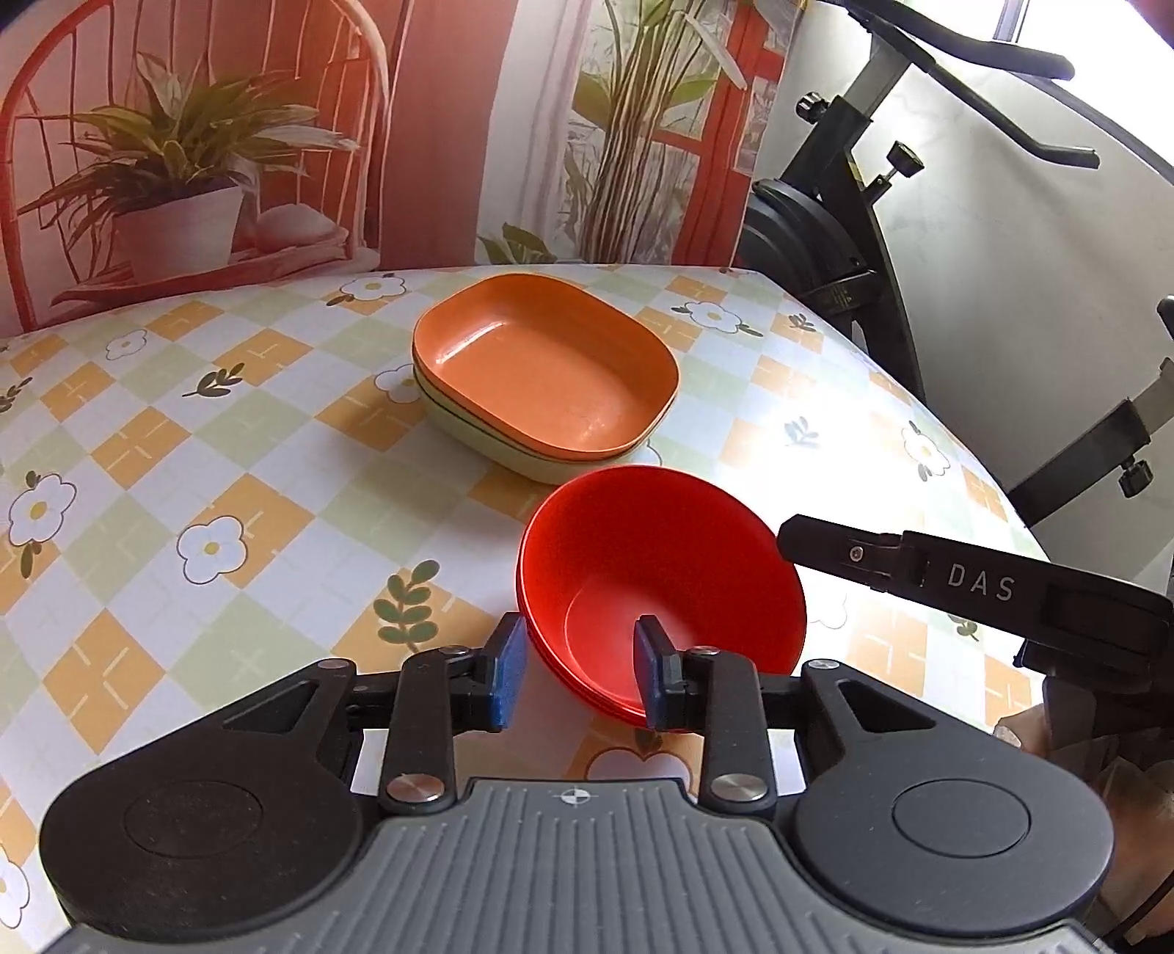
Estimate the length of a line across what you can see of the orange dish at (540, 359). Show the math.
Physical size ≈ 15.1 cm
Edge pixels: (442, 301), (652, 427)
Size in pixels = √((652 − 442)² + (427 − 301)²) = 245 px
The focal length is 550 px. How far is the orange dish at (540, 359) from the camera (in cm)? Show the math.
Distance = focal length × physical size / size in pixels = 550 × 15.1 / 245 = 33.9 cm
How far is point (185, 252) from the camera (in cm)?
41.5
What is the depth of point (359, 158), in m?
0.45
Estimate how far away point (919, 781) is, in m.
0.05
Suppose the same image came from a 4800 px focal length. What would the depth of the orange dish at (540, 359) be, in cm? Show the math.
Distance = focal length × physical size / size in pixels = 4800 × 15.1 / 245 = 295.8 cm
